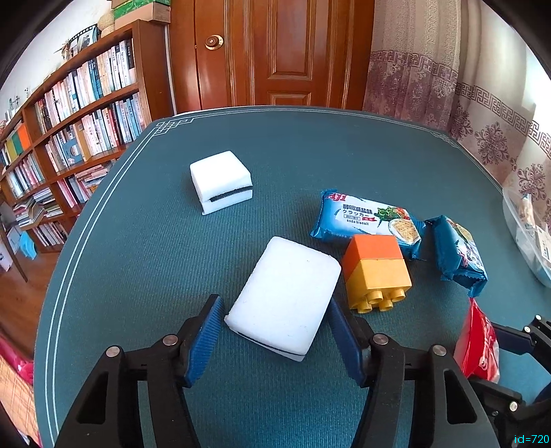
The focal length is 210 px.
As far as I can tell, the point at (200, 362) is 3.0 inches from the camera.
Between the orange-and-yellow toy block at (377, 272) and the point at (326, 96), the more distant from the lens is the point at (326, 96).
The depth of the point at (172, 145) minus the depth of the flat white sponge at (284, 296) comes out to 6.4 inches.
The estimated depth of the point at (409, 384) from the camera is 3.6 inches.
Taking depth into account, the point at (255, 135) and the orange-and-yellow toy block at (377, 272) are 10.1 inches apart.
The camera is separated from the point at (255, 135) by 11.0 inches.
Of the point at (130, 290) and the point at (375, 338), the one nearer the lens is the point at (375, 338).
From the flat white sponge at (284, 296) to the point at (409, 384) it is 4.0 inches.
